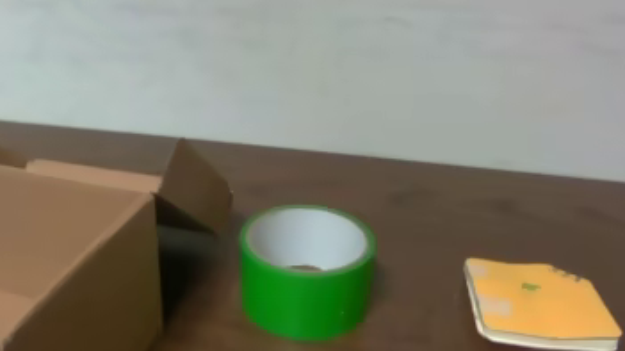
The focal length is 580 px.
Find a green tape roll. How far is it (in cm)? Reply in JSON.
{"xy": [307, 244], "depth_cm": 42.0}
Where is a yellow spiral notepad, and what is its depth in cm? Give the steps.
Pixel: (540, 310)
Opposite edges: (473, 300), (609, 312)
Apparent size = √((609 − 473)² + (312 − 300)²) = 137 px
Physical size ≈ 8.1 cm
Depth = focal length × physical size ÷ apparent size = 580 × 8.1 ÷ 137 = 34.3 cm
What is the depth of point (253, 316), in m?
0.38
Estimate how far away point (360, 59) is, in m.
0.56
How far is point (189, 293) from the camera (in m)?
0.41
